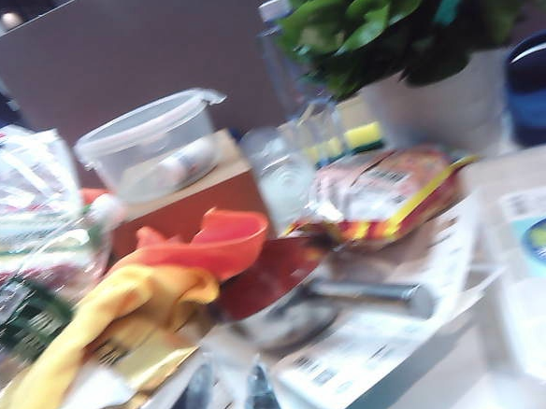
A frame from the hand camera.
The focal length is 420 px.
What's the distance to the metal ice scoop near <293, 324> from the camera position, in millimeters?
304
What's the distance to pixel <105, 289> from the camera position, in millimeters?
357
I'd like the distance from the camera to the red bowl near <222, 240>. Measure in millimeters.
384
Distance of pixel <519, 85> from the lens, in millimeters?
540
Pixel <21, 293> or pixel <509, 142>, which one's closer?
pixel <21, 293>
